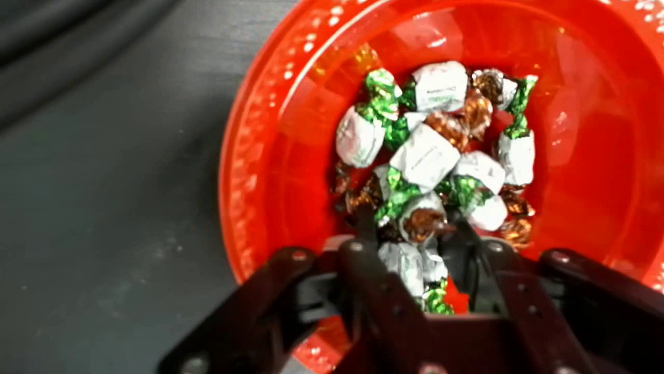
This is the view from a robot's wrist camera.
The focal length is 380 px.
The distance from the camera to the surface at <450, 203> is 16.5 cm.
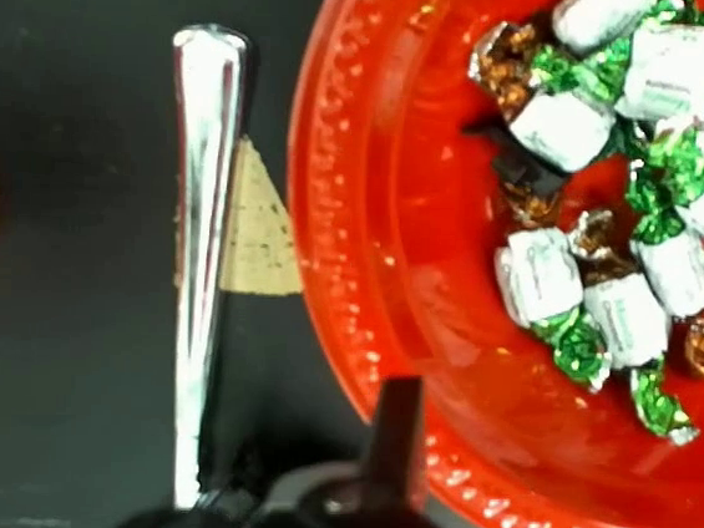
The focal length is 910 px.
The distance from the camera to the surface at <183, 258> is 23.0 cm.
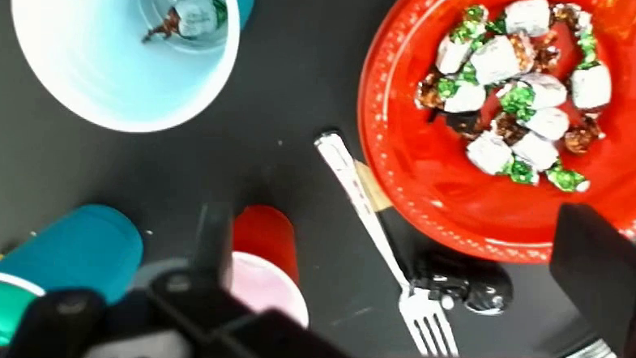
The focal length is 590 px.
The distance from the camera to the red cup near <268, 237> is 34.3 cm.
